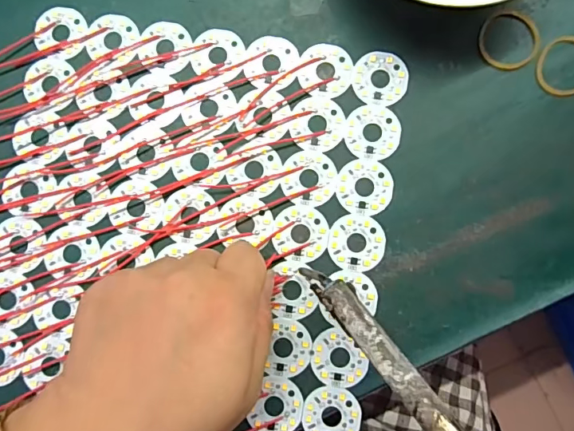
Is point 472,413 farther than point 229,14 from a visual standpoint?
Yes

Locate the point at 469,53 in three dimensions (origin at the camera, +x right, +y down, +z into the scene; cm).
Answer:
(10.2, -9.1, 25.6)

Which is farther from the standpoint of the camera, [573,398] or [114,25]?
[573,398]

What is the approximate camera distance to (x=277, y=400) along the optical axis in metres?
0.246

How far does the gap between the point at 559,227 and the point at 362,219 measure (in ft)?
0.350

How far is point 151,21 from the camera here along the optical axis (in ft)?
0.841

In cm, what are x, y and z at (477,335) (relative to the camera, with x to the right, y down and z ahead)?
(10.1, 6.4, 24.7)

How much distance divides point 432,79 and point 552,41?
7.0 cm

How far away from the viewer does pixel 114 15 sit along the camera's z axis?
0.840 feet

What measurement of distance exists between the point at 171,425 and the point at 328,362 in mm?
96

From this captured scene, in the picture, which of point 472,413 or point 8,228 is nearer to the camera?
point 8,228

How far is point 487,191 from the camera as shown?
0.253 m

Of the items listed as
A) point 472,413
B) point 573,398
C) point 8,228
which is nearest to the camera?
point 8,228

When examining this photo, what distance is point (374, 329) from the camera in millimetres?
199

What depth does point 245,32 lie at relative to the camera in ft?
0.840

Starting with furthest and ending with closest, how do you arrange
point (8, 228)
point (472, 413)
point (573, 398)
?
point (573, 398) > point (472, 413) > point (8, 228)

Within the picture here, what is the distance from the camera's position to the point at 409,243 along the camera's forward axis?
25.1 cm

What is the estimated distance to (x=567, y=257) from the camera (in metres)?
0.251

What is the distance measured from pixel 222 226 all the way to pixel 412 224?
104 millimetres

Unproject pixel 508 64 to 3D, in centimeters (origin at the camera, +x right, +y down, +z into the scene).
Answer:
(12.3, -8.4, 25.5)

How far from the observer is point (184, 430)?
0.590 ft

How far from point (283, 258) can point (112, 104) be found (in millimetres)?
131

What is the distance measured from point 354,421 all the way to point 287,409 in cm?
3.6
